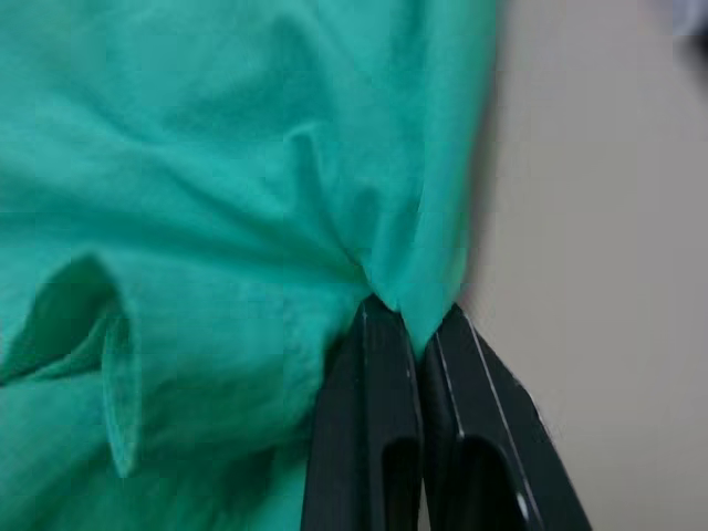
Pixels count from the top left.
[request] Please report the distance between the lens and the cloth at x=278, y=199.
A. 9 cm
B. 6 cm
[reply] A. 9 cm
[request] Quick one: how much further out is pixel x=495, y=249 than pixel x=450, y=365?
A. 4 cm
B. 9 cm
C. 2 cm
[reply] A. 4 cm
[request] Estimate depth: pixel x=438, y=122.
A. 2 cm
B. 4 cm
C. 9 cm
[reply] C. 9 cm
